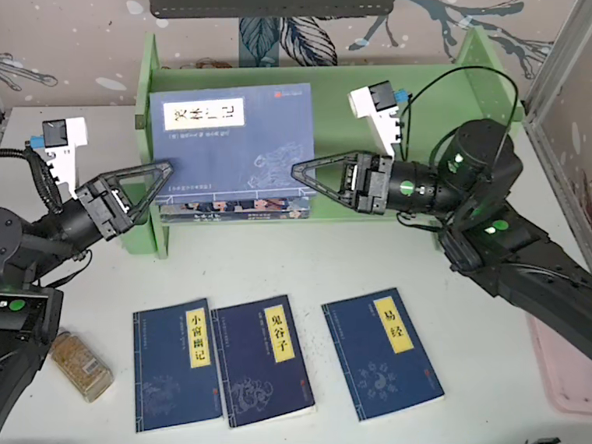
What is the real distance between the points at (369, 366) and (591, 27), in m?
0.76
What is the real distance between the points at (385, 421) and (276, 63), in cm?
70.1
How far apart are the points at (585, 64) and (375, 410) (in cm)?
78.3
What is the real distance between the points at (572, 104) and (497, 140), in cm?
76.1
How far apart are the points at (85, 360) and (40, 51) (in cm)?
62.5
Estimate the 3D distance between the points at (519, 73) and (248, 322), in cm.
79.2
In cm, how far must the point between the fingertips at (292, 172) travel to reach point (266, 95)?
9.3
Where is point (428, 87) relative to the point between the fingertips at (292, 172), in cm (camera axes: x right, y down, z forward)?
14.7, -9.4, -2.7
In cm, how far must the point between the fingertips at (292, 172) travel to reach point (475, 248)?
20.8
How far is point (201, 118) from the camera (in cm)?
65.4
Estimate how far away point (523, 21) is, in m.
1.10
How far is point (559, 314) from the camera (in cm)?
51.7
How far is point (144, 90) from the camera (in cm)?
77.1
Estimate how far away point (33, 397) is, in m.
0.85
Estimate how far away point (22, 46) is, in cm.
113.9
